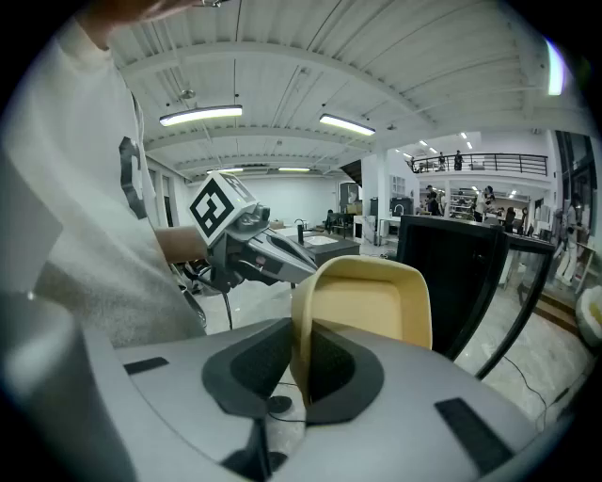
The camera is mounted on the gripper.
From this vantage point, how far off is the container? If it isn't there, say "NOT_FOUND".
14 centimetres.

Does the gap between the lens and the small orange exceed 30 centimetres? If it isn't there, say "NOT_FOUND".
NOT_FOUND

